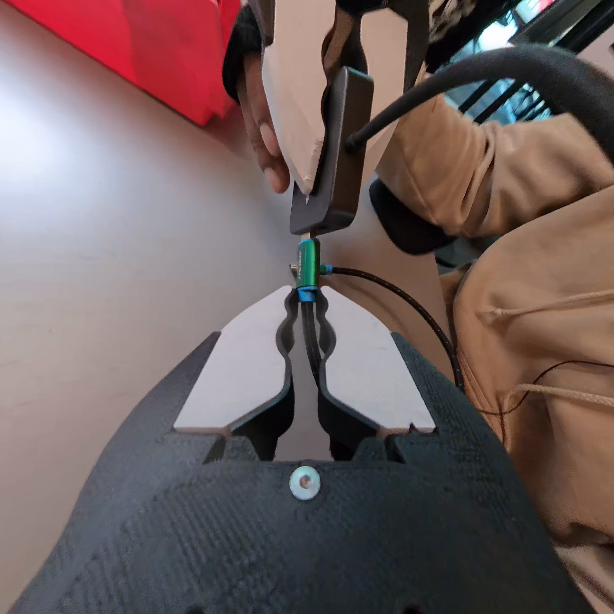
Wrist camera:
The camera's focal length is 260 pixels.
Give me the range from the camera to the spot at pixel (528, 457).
~28.6 cm

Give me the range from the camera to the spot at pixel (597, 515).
~22.6 cm

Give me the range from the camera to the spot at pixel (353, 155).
~10.6 cm

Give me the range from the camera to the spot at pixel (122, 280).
~18.9 cm

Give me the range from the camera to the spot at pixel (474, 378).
~31.6 cm

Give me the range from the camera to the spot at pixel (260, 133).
~14.8 cm

